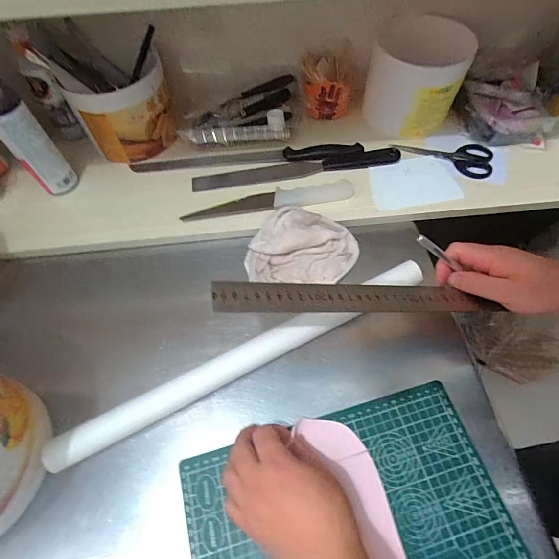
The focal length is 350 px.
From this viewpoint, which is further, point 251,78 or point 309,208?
point 251,78

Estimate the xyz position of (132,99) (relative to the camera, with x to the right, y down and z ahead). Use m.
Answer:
(-0.199, -0.244, 0.469)

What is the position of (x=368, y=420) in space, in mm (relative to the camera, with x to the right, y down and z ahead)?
(96, 152, 374)

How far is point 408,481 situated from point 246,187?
422mm

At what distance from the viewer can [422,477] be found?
1.136 feet

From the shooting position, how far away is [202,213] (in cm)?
49.8

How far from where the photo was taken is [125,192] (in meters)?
0.530

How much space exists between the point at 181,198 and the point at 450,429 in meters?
0.451

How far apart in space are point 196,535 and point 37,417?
7.97 inches

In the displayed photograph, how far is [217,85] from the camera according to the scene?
0.596 metres

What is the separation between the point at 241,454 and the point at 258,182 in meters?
0.372

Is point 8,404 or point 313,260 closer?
point 8,404

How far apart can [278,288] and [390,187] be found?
29.9 cm

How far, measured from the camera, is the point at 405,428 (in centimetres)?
37.0

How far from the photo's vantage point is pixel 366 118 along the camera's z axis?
22.84 inches

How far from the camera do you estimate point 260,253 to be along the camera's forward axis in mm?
463

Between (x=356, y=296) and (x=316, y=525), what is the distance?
187 millimetres

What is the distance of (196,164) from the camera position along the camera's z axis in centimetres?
54.6

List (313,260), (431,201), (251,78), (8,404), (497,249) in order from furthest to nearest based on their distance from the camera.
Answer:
(251,78) → (431,201) → (313,260) → (497,249) → (8,404)

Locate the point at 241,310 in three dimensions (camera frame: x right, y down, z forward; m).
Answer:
(-0.031, 0.025, 0.288)

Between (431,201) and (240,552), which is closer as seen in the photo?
(240,552)

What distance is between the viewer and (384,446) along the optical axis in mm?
361

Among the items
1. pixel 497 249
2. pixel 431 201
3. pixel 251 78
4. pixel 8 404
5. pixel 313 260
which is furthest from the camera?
pixel 251 78
